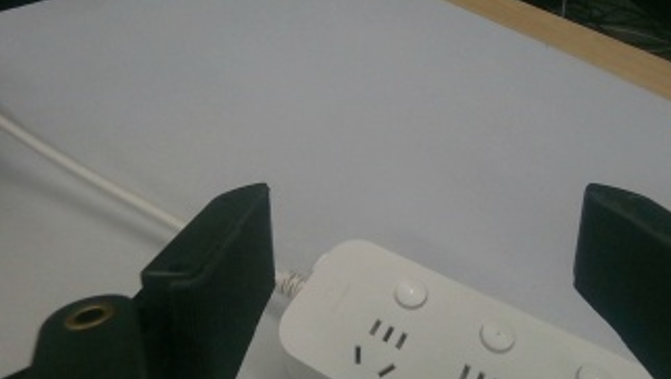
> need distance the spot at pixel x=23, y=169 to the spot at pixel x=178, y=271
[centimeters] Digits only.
30.6
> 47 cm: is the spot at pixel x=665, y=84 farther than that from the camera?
no
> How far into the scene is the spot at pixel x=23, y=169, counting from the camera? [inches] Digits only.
12.4
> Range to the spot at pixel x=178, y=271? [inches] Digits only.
2.7
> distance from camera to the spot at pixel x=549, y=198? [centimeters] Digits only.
27.7
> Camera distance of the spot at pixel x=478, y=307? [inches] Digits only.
7.8
